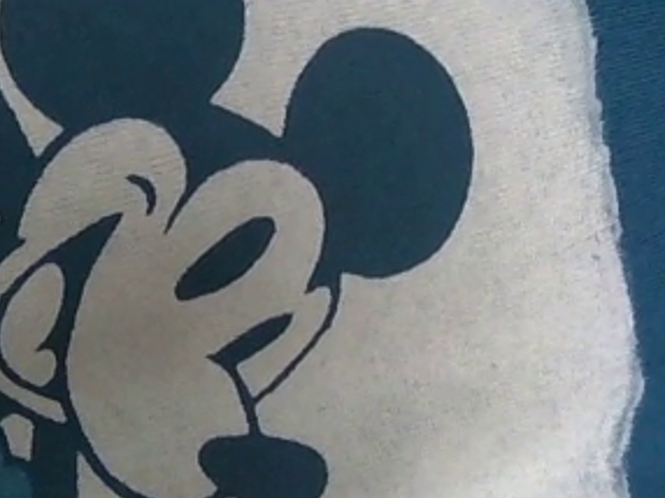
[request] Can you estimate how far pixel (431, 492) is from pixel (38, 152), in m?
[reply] 0.071 metres.
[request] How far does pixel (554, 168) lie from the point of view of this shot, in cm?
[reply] 13.1 centimetres.
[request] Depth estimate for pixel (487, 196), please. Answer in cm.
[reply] 12.6 centimetres.
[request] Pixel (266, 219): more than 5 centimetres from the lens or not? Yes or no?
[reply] Yes.
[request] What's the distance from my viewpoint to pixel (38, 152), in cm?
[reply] 10.0 centimetres.
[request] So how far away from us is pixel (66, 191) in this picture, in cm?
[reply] 10.2 centimetres.
